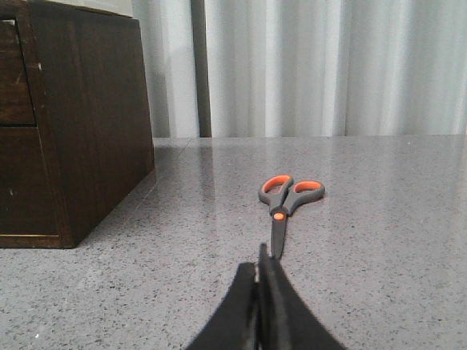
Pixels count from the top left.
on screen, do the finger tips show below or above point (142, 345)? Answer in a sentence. The finger tips appear above point (142, 345) in the photo.
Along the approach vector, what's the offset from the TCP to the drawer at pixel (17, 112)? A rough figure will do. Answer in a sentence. That'd be 221 mm.
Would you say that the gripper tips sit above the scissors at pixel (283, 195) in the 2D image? No.
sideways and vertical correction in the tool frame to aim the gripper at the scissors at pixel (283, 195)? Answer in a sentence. The in-plane displacement from the gripper axis to the scissors at pixel (283, 195) amounts to 30 mm to the right and 105 mm down.
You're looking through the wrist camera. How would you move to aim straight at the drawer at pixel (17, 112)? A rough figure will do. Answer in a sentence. 195 mm to the left and 11 mm up should do it.
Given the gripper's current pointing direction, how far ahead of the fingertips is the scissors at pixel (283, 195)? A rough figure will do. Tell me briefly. 330 mm or so.
